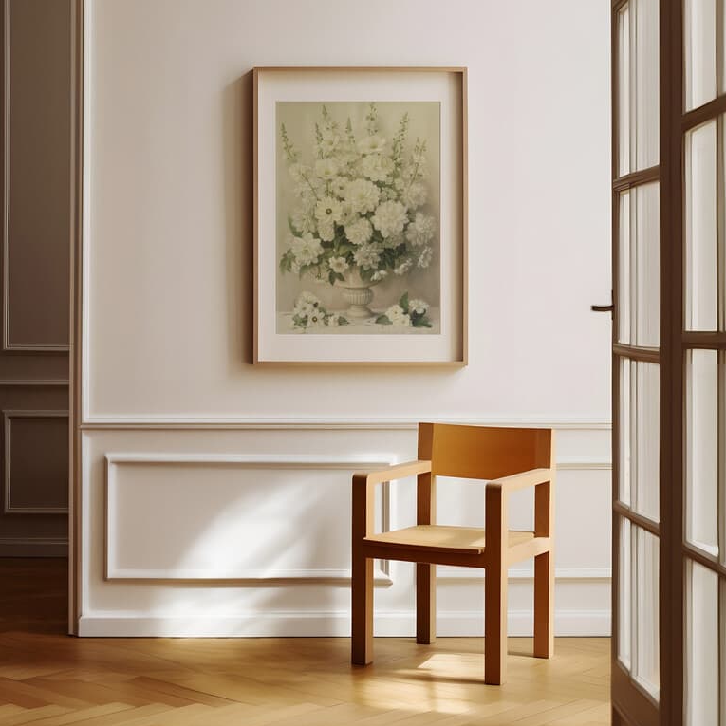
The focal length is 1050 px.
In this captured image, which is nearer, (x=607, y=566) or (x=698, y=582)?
(x=698, y=582)

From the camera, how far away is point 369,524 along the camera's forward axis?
328 cm

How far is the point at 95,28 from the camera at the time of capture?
360cm

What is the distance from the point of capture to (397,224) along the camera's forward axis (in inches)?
143

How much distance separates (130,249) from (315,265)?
638 mm

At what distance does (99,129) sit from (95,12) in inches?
15.7

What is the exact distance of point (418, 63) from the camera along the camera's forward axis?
11.9ft

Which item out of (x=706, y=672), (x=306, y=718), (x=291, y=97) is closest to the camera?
(x=706, y=672)

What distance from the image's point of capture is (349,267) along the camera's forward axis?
3637 millimetres

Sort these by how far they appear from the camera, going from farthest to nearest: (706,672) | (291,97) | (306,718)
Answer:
(291,97) → (306,718) → (706,672)

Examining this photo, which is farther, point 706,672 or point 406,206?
point 406,206

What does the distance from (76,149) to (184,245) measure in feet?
1.60

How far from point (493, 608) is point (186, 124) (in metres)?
1.91

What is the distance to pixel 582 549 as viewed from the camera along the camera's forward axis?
3654 mm

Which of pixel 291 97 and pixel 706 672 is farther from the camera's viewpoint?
pixel 291 97

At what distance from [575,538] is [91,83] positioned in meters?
2.29

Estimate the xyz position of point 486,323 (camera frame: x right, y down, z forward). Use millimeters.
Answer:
(428, -138, 3651)

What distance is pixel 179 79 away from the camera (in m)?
3.62

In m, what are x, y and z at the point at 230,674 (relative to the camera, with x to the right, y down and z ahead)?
(-0.40, 0.93, 3.15)

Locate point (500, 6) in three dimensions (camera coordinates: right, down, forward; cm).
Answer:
(47, -123, 363)

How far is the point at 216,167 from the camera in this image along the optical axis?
3.63 metres

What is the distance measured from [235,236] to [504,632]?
159 cm

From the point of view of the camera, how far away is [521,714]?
280 centimetres
